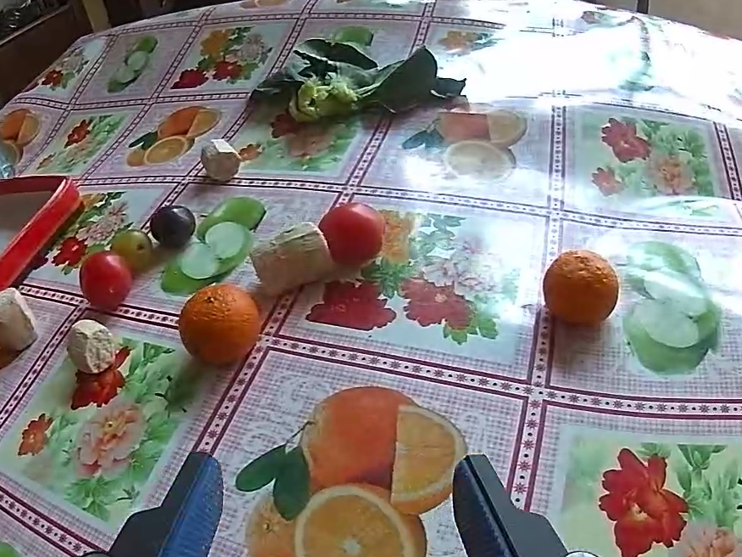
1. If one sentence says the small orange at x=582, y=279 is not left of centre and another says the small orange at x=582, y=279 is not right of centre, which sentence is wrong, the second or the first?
the second
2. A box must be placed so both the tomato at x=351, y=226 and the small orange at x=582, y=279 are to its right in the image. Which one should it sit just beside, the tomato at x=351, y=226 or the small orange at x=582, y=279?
the tomato
